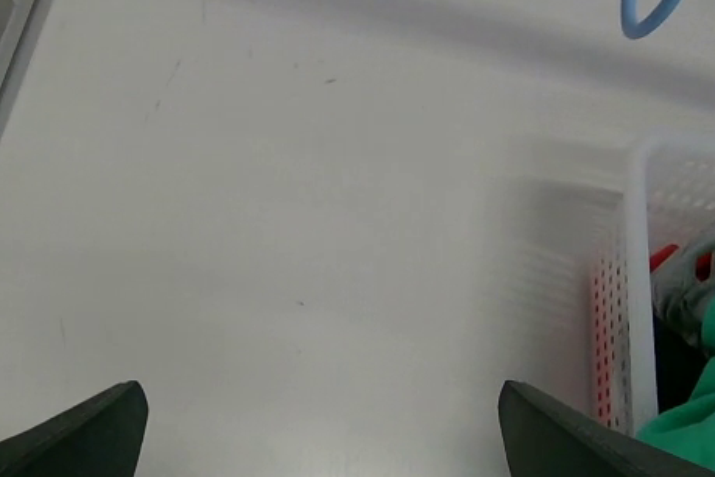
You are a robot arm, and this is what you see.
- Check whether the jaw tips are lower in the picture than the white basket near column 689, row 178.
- Yes
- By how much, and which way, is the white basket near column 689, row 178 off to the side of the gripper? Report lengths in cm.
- 23.5cm right
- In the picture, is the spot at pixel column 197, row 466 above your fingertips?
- No
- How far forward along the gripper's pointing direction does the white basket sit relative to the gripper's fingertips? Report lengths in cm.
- About 23.8cm
